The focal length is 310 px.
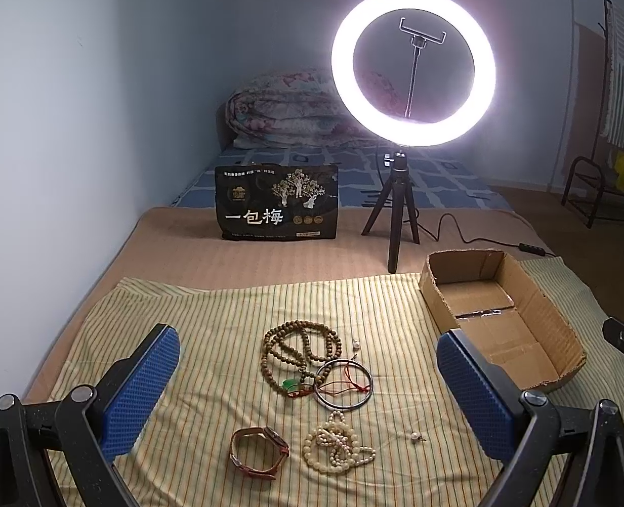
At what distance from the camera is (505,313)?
0.42 metres

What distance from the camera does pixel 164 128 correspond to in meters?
0.73

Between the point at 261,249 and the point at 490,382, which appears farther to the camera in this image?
the point at 261,249

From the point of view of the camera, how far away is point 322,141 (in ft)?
4.04

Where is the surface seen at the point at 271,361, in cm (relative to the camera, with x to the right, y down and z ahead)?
(-5.1, 13.6, 37.7)

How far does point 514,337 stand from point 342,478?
315 mm

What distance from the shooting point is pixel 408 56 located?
1.40 meters

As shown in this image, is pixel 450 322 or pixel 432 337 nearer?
pixel 450 322

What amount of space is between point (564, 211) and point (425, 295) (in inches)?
72.69

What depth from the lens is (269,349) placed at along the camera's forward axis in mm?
384

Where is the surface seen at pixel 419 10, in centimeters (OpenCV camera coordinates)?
(16.1, -35.2, 33.3)

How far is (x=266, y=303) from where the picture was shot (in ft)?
1.51

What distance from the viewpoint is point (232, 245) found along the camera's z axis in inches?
23.55

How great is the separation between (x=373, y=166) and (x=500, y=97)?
123.4 cm

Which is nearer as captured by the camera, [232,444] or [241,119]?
[232,444]

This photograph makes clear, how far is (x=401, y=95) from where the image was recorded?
1.14 metres

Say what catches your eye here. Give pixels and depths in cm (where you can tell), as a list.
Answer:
- wooden bead necklace (299, 351)
- brown leather watch (258, 453): 27.4 cm
- tripod (413, 68)
- striped yellow cloth (213, 326): 41.8 cm
- cream pearl strand (337, 445)
- black printed bag (276, 210): 58.8 cm

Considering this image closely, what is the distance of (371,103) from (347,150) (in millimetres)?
787
